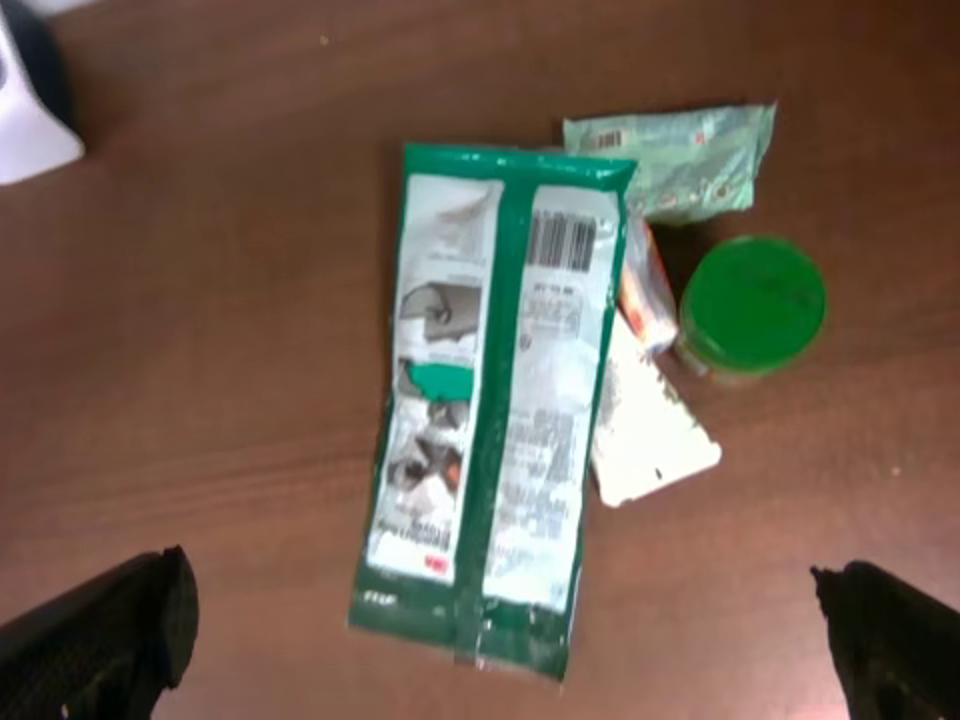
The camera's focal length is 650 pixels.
**If the robot must push one through a tight opening, which is the riskier choice, the green packet at 513,223 or the barcode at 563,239?**
The green packet

**Would recording the width of the green packet at 513,223 in place of the width of the barcode overestimate or underestimate the true width of the barcode?**
Overestimate

